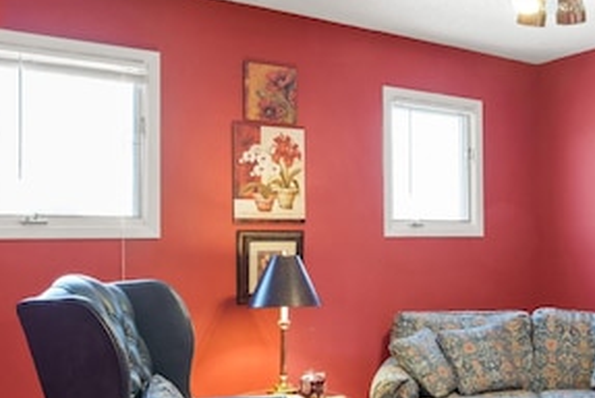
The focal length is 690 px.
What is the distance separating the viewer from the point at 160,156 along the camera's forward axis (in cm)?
349

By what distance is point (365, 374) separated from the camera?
3.99 meters

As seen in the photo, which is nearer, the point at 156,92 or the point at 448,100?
the point at 156,92

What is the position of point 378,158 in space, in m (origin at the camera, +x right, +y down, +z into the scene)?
(0.50, -0.24, 4.15)

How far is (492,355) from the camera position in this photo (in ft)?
11.6

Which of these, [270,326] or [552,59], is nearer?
[270,326]

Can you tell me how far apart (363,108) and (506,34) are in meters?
1.01

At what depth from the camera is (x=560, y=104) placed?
467cm

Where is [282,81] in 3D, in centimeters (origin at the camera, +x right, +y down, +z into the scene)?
(-6, -63, 383)

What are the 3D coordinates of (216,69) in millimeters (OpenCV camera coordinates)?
(-399, -662, 3680)

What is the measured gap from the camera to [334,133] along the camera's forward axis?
4.01 meters

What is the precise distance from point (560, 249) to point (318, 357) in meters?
1.95

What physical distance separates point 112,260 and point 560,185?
300 centimetres

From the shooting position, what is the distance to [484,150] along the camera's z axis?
456 centimetres

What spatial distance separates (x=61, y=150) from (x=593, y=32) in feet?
10.1

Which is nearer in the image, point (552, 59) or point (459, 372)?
point (459, 372)

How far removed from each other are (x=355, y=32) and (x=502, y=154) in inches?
53.8

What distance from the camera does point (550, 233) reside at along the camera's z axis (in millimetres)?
4691

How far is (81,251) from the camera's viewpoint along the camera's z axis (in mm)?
3295

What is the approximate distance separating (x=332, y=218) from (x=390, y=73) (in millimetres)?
995

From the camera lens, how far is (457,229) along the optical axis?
442cm
